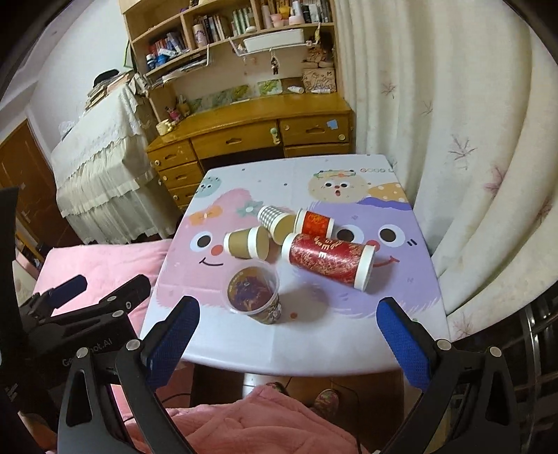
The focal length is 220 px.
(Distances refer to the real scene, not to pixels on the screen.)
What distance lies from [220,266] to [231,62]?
168.9 cm

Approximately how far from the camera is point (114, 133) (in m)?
1.05

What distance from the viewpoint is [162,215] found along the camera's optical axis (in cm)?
159.0

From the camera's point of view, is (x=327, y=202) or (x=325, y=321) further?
(x=327, y=202)

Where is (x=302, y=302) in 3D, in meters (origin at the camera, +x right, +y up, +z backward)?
(0.037, -0.135, -0.434)

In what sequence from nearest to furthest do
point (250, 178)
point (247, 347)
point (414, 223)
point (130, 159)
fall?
point (247, 347) < point (414, 223) < point (250, 178) < point (130, 159)

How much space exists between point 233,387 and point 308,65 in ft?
7.11

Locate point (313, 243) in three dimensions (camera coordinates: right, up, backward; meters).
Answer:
(0.059, -0.012, -0.440)

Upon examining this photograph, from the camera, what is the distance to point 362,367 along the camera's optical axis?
33.6 cm

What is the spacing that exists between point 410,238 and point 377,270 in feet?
0.47

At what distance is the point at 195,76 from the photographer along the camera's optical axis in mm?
1330

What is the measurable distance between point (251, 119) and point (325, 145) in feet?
1.53

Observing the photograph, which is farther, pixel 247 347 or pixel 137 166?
pixel 137 166

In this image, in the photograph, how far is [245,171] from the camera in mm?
724

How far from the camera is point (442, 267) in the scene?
0.40 m

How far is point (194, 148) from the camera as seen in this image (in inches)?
48.34

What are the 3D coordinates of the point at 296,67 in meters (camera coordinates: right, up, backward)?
(0.094, 1.340, -1.293)

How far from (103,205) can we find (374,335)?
206.6cm

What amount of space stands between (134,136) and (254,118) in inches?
37.92

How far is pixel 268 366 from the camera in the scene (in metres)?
0.36

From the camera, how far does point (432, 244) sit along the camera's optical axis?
18.31 inches

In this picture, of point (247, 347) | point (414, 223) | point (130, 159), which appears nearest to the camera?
point (247, 347)

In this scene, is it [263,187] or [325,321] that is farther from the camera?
[263,187]
